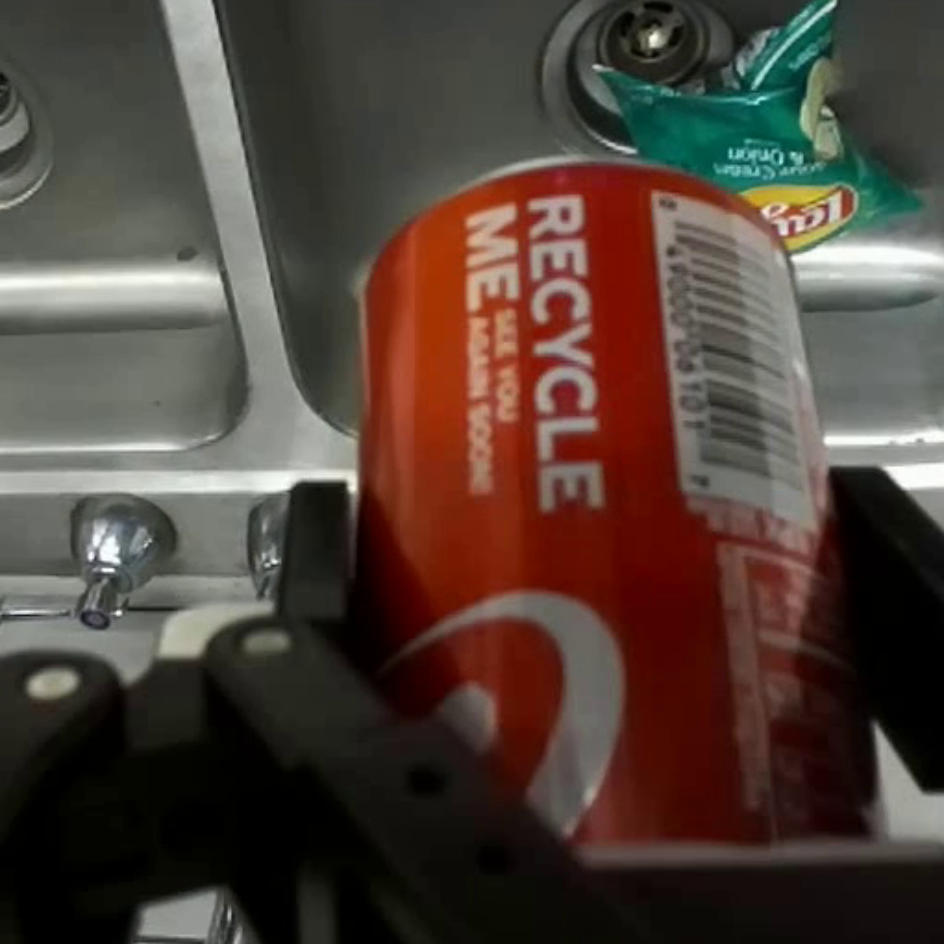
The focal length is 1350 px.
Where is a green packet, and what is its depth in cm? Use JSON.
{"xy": [748, 136], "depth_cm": 62.9}
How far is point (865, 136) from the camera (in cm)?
68.2
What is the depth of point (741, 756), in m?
0.12
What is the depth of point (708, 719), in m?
0.13
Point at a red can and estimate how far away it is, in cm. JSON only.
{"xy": [600, 576], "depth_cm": 13.2}
